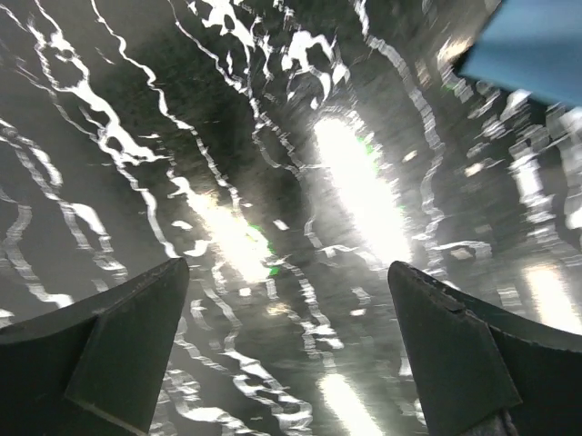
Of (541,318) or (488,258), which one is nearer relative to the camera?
(488,258)

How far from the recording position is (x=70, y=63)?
0.215m

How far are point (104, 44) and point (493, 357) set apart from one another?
0.250 metres

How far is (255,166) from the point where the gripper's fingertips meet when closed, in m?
0.111

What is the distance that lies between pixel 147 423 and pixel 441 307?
0.097m

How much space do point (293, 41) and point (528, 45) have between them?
0.505 feet

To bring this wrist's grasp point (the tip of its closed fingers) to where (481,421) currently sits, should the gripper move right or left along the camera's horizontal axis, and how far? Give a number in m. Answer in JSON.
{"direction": "right", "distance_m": 0.044}

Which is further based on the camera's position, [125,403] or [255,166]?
[255,166]

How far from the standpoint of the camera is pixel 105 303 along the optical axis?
93 millimetres

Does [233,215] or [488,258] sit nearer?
[233,215]

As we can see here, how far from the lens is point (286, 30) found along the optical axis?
0.714ft

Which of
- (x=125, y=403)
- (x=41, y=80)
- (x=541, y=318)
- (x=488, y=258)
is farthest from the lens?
(x=541, y=318)

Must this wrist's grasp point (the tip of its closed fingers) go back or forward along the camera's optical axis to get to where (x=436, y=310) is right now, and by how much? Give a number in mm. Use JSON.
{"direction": "back", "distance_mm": 47}

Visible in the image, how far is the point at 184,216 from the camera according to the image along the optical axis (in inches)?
9.78

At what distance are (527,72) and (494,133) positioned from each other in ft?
0.142

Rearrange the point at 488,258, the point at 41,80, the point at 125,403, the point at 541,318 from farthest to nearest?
the point at 541,318, the point at 488,258, the point at 41,80, the point at 125,403

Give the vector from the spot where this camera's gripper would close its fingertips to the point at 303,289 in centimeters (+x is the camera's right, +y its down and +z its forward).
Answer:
(1.0, 3.3, 12.2)

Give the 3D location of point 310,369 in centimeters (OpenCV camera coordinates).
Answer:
(1.5, 12.3, 29.4)

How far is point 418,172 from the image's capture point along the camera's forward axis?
9.84 inches

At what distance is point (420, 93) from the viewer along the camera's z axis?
0.234 metres

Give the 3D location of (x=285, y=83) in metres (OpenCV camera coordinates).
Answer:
(-0.004, -0.089, 0.227)

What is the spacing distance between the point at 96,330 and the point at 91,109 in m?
0.191

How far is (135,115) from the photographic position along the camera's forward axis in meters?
0.227

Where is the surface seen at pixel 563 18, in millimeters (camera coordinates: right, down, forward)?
(173, -130, 225)

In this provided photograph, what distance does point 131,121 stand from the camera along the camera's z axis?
228 millimetres

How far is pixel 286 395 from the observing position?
0.986 feet

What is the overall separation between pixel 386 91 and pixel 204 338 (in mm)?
226
